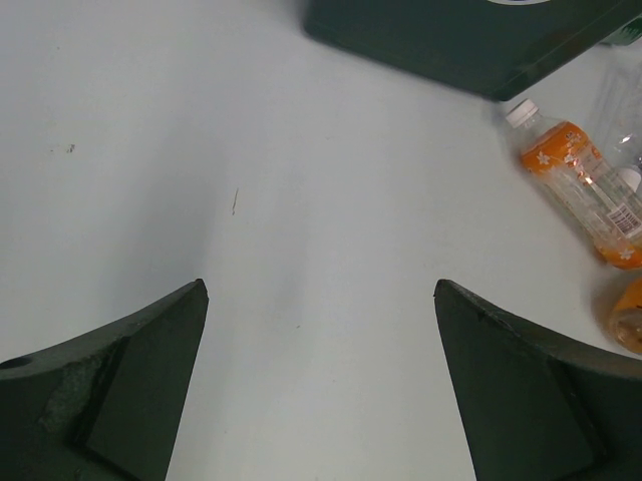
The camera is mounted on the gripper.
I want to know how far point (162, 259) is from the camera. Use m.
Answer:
I'd estimate 0.323 m.
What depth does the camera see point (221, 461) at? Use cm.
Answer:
Close to 30.2 cm.
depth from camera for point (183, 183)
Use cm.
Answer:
34.1 cm, roughly.
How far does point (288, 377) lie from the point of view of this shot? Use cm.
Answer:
It's about 33.0 cm away.
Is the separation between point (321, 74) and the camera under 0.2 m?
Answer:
no
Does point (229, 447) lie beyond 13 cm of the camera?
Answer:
yes
